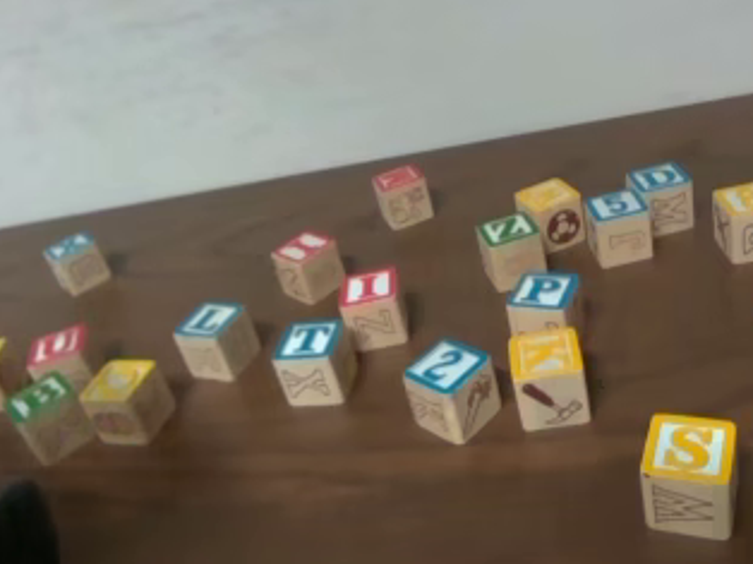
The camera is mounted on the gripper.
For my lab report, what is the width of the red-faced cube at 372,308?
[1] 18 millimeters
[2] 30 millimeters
2

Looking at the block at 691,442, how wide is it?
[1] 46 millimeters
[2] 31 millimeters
2

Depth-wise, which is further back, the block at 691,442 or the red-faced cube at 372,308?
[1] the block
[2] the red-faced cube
2

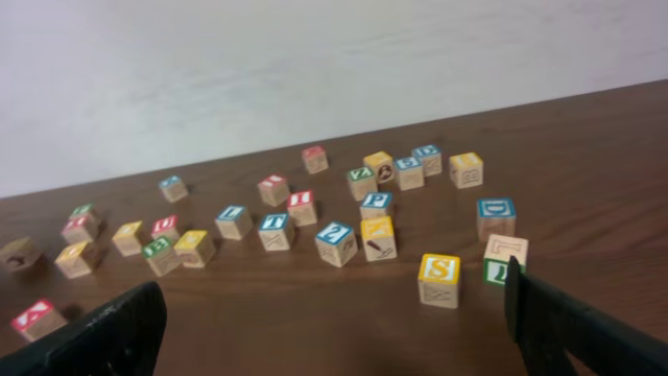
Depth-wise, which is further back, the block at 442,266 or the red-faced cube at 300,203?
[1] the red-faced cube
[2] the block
1

